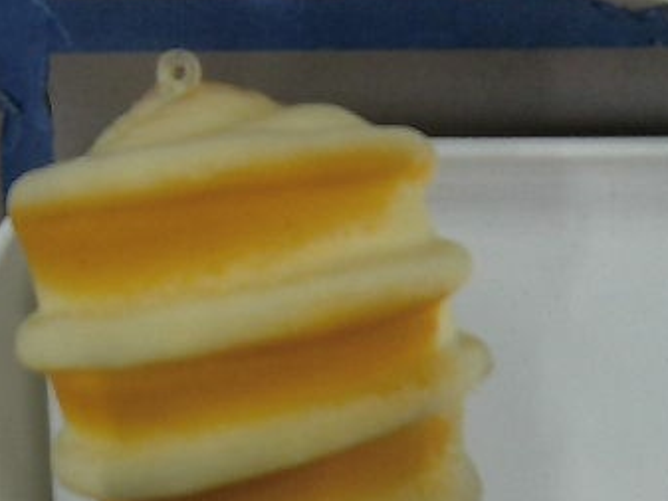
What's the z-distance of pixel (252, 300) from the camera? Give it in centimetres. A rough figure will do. The z-distance from the camera to pixel (252, 300) is 11 centimetres.
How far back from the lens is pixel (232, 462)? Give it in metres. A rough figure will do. The camera sees pixel (232, 462) at a depth of 0.11 metres.
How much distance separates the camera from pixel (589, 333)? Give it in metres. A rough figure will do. From the lens, pixel (589, 333) is about 0.19 metres away.
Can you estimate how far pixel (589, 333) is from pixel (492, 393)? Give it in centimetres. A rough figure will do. Measured point to point, pixel (492, 393) and pixel (589, 333) are 2 centimetres apart.
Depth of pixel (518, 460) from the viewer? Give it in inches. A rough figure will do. Measured from the camera, pixel (518, 460) is 7 inches away.
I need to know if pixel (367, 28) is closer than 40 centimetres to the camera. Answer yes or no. Yes.
